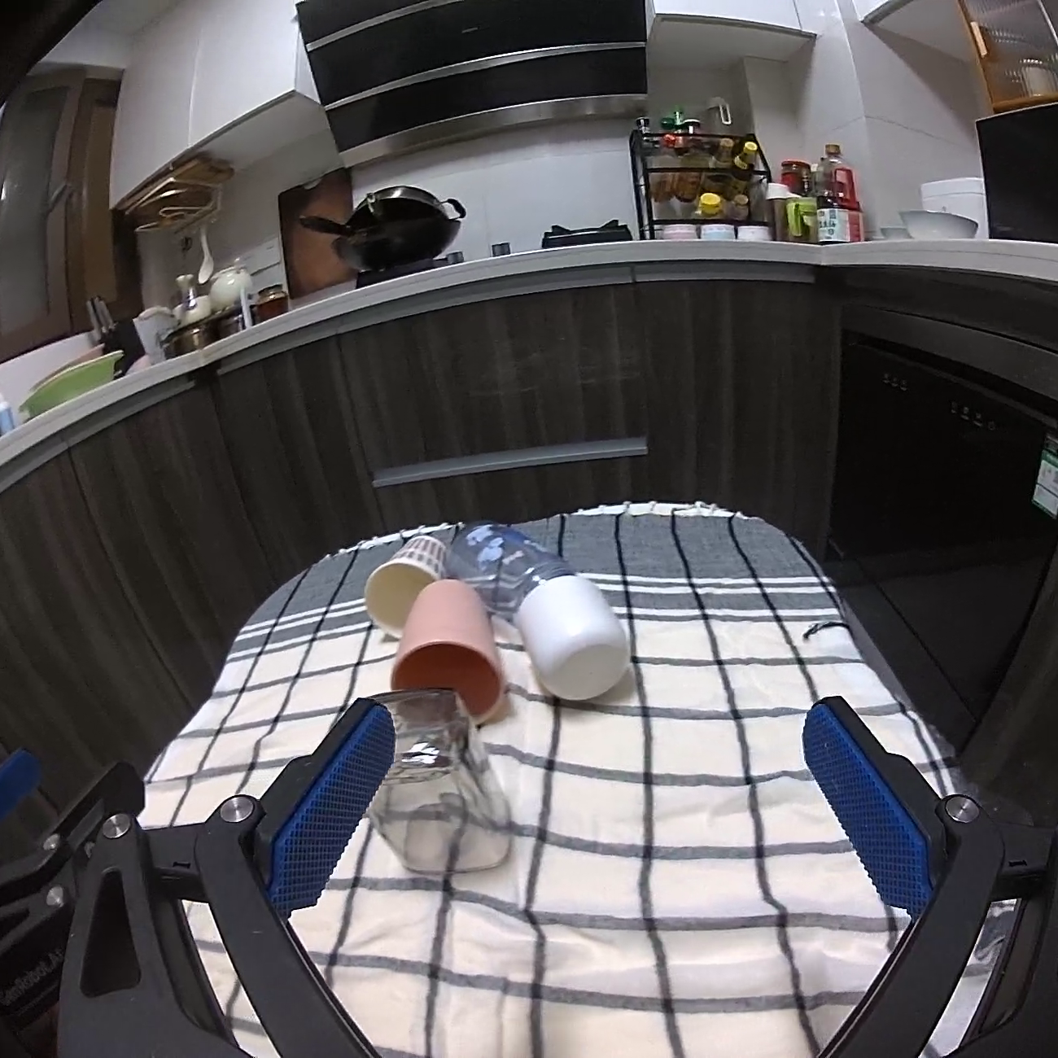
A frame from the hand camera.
For the pink cup versus the dishwasher in the camera frame, the vertical direction is down.
toward the white cap at (574, 640), the camera-relative depth direction for the dishwasher: closer
the depth move for the pink cup to reach the dishwasher, relative to the camera, is farther
